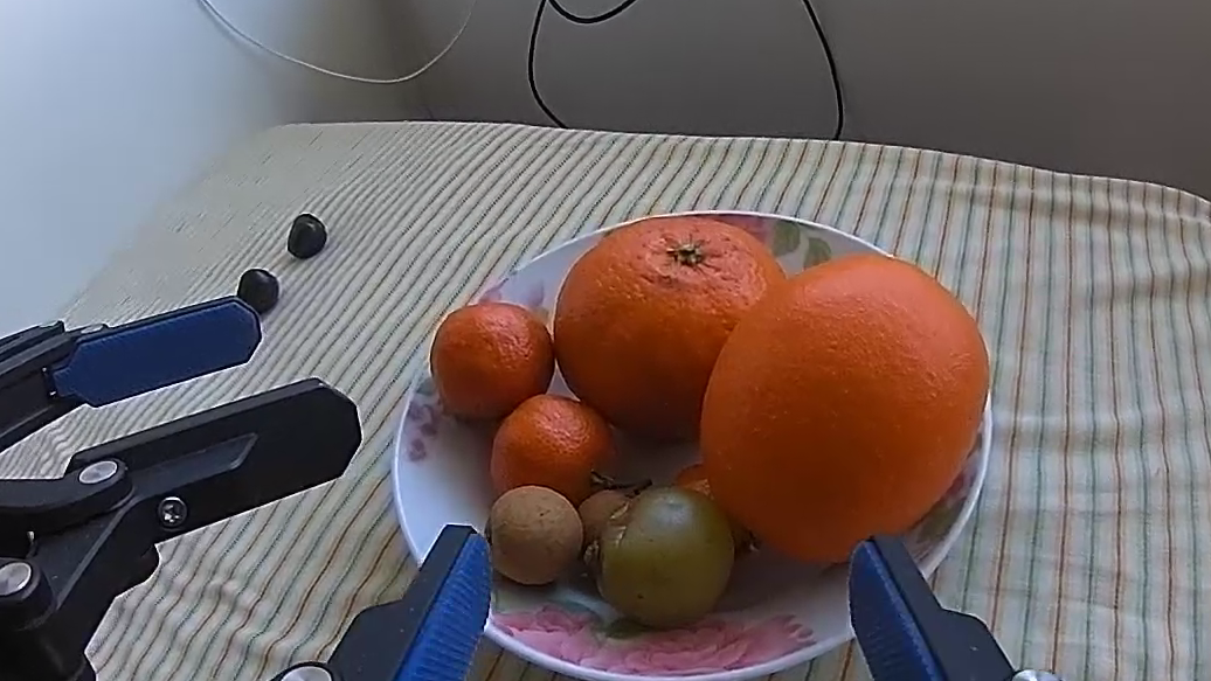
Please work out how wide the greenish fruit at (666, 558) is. 3.1 centimetres
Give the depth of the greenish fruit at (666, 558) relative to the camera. 15.9 centimetres
